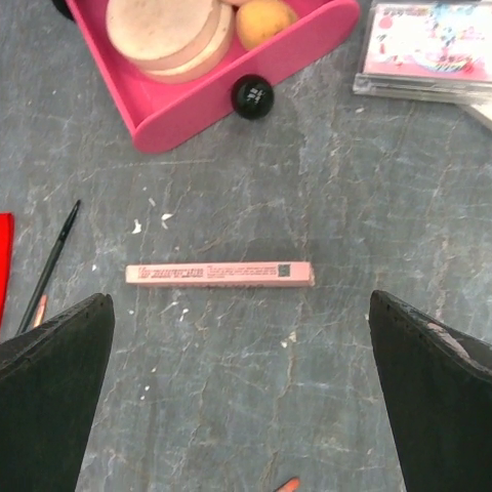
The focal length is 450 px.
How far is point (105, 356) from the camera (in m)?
0.14
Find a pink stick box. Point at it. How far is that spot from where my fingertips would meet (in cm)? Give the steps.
Where the fingertips would meet: pixel (240, 303), depth ~ 14.9 cm
Pink stick box: pixel (255, 274), depth ~ 28.6 cm
Forward = object depth - fingertip depth = 28.6 - 14.9 = 13.7 cm
Right of the fingertips ~ 0.8 cm
Down from the fingertips ~ -0.1 cm
Straight-line distance = sqrt(forward**2 + right**2 + down**2) = sqrt(13.7**2 + 0.8**2 + (-0.1)**2) = 13.7 cm
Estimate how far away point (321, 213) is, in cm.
30.2
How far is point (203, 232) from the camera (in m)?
0.32
